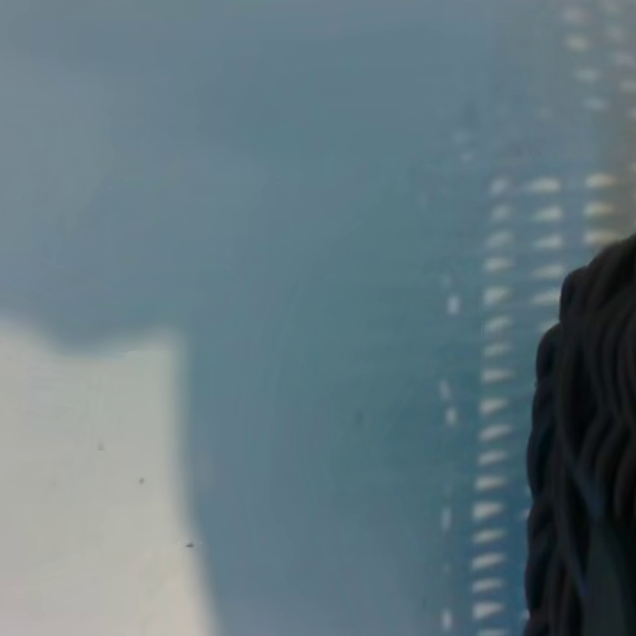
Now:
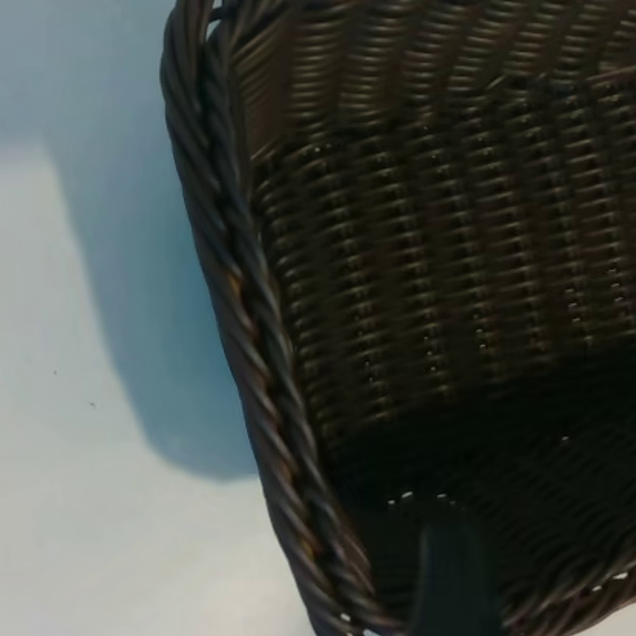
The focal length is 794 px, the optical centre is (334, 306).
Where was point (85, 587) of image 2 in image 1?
out of view
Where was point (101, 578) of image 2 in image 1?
out of view
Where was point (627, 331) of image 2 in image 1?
out of view
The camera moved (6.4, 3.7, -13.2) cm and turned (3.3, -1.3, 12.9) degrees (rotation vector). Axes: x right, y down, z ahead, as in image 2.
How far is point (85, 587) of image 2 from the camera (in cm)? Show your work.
Match in image 1: out of view, so can't triangulate
Estimated depth ≈ 16.2 cm
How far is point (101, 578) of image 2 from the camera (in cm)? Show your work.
Match in image 1: out of view, so can't triangulate
Estimated depth ≈ 16.2 cm
